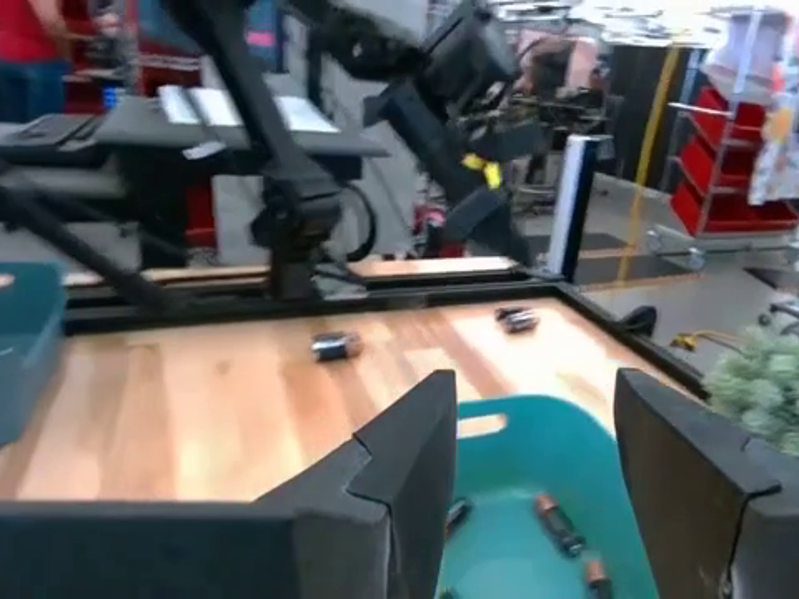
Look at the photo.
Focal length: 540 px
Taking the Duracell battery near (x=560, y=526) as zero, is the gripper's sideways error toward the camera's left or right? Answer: left
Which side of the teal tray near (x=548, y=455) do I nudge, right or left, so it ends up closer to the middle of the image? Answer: right
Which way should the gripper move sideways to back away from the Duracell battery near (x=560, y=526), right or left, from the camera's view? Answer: left
